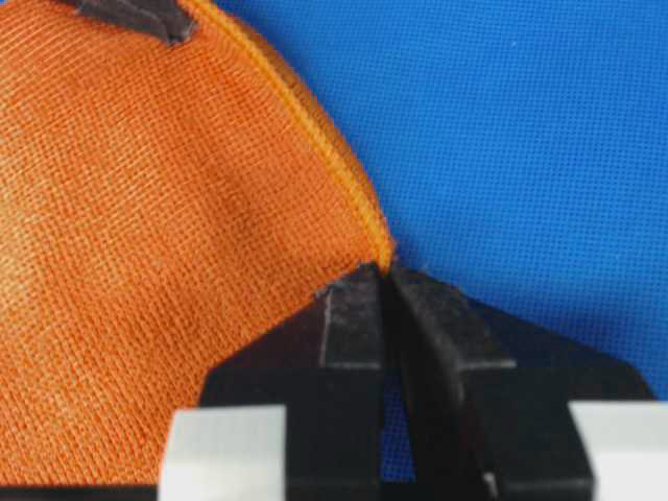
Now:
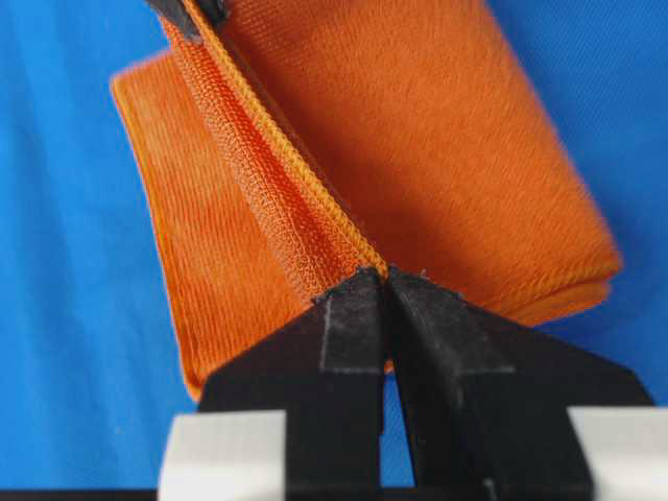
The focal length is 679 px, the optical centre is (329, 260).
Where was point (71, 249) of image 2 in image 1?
out of view
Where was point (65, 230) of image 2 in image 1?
out of view
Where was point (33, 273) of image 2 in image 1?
out of view
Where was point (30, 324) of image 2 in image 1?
out of view
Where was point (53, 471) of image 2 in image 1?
out of view
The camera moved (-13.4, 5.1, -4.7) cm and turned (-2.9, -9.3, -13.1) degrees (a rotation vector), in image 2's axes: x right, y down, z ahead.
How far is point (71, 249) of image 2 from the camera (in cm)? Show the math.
Match in image 1: out of view, so can't triangulate
Depth by eye ≈ 24.0 cm
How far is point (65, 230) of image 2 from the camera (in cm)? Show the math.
Match in image 1: out of view, so can't triangulate
Depth by eye ≈ 24.2 cm
